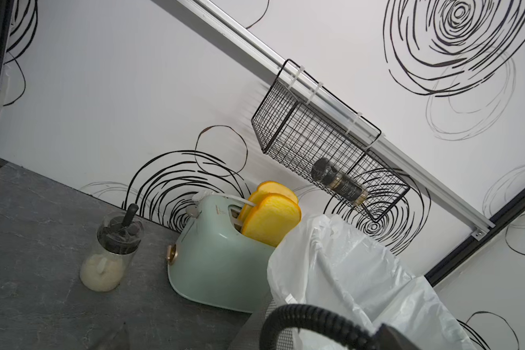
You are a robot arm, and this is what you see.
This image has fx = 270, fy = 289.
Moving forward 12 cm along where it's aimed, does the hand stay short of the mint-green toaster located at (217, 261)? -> yep
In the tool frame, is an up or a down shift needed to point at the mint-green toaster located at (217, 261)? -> down
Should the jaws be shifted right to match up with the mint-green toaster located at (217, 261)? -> nope
